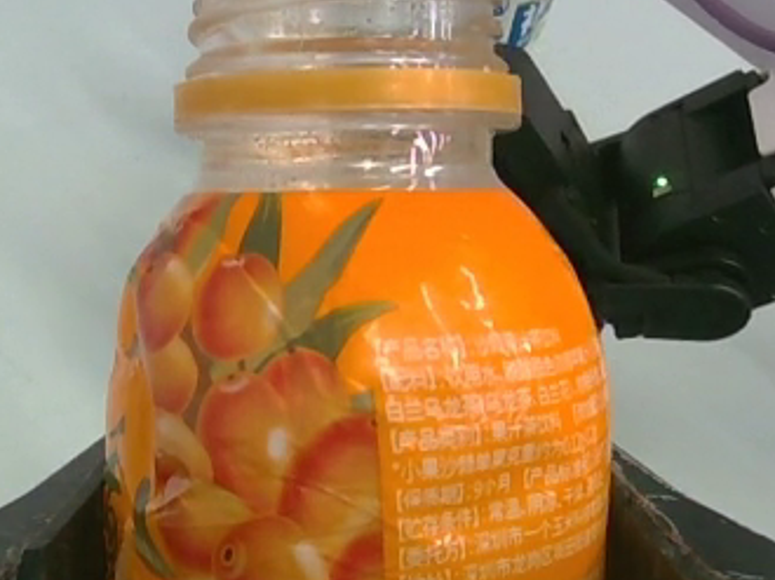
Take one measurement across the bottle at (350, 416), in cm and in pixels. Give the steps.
Actual size ≈ 5.9 cm
Opposite edges: (109, 416), (609, 416)
Apparent size = 609 − 109 = 500 px
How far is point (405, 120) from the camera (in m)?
0.104
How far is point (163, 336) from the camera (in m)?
0.103
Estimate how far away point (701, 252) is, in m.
0.333
